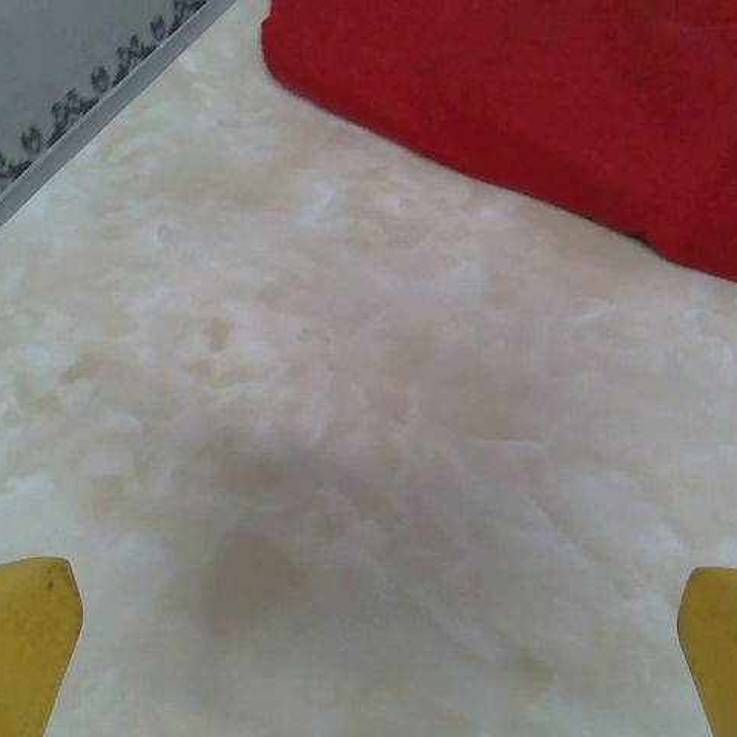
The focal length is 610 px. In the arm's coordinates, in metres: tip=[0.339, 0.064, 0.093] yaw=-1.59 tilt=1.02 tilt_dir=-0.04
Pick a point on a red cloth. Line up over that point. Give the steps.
Red cloth: at (708, 129)
Spot straight below the gripper: (366, 660)
Error right in the image: about 0.115 m
Error up in the image: about 0.164 m
Image right, in the arm's axes = (cos(yaw), sin(yaw)) = (cos(-1.59), sin(-1.59)) = (-0.019, -1.000)
Image up, in the arm's axes = (-sin(yaw), cos(yaw)) = (1.000, -0.019)
Move = error right * image right + error up * image up = 0.115 * (-0.019, -1.000) + 0.164 * (1.000, -0.019) = (0.162, -0.118) m
Target = tip + move = (0.339, 0.064) + (0.162, -0.118) = (0.501, -0.054) m
Distance to move = sqrt(0.162^2 + (-0.118)^2) = 0.200 m
Already lined up (within 0.02 m)? 0.200 >= 0.02, so no
